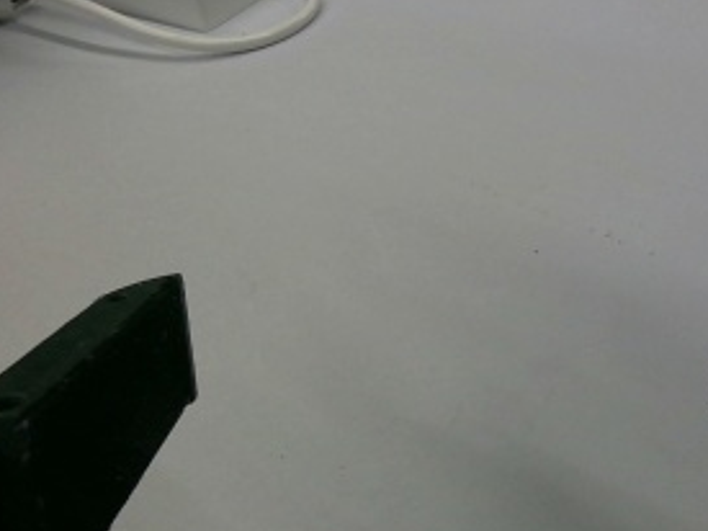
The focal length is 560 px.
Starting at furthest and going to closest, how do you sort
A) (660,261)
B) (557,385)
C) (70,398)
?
(660,261), (557,385), (70,398)

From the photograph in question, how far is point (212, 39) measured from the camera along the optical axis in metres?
0.293

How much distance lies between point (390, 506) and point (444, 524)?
0.013 meters

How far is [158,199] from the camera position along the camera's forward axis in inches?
8.71

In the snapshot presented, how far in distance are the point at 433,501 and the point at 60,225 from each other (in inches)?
6.66

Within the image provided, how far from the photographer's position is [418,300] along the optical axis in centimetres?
17.2

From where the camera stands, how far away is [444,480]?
135 mm

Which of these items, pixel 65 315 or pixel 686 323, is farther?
pixel 65 315

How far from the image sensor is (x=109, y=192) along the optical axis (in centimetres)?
22.8

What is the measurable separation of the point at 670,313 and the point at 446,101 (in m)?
0.132

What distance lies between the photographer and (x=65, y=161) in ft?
0.807

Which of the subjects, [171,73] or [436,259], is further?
[171,73]

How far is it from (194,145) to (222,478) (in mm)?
147

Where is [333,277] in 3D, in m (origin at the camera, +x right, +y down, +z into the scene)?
(-0.006, 0.004, 0.183)

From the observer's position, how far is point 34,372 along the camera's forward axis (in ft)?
0.221

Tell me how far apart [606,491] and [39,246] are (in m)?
0.201

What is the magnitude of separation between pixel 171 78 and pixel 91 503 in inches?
10.03

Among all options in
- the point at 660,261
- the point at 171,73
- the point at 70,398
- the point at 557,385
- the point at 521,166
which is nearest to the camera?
the point at 70,398

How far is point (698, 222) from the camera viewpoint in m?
0.177

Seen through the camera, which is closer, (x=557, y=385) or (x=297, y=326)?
(x=557, y=385)

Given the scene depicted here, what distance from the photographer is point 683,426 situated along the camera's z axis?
134mm

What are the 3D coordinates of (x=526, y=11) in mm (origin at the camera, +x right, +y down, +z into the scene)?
(93, -136, 290)

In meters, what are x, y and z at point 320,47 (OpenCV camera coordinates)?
(-0.017, -0.112, 0.288)
